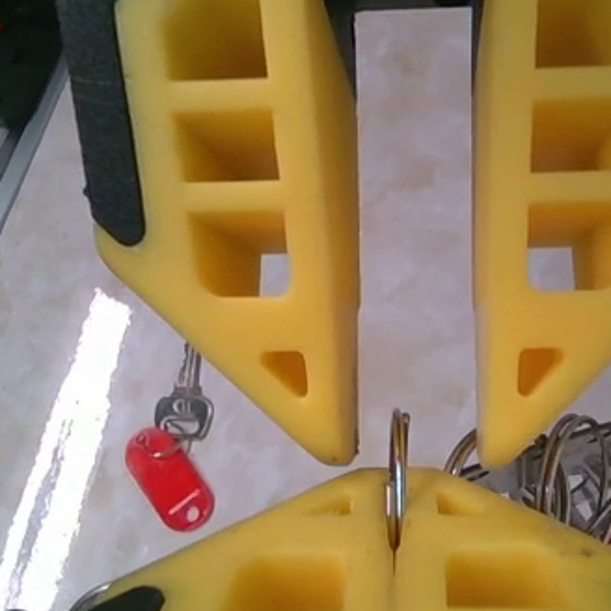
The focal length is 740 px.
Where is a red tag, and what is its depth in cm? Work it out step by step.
Position in the image: (162, 468)
Edge pixels: (138, 432), (200, 525)
Size in the image = sqrt((200 - 138)**2 + (525 - 432)**2) = 112 px
Real size ~ 4.9 cm
Distance from the camera = focal length * real size / size in the image = 740 * 4.9 / 112 = 32.4 cm
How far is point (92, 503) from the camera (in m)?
0.31
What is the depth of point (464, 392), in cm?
34.6
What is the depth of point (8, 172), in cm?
39.0
